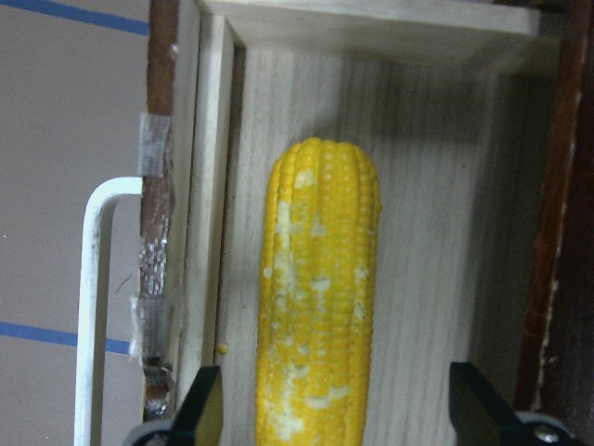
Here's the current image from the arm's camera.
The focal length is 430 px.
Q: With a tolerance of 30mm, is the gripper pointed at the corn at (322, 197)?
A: no
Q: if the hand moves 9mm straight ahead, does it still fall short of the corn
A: yes
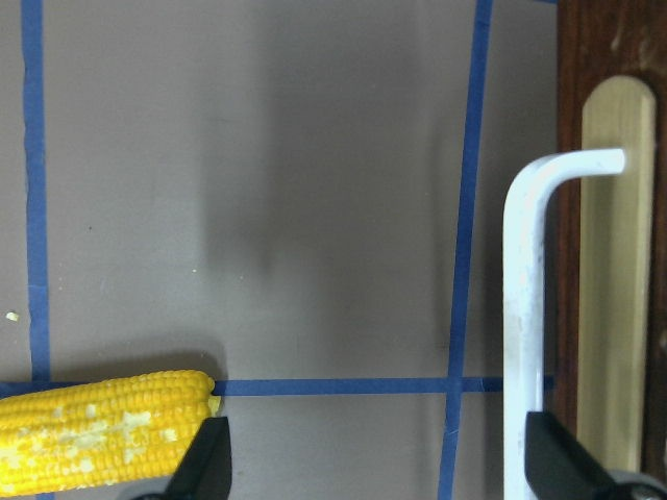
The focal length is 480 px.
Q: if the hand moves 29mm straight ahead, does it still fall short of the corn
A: yes
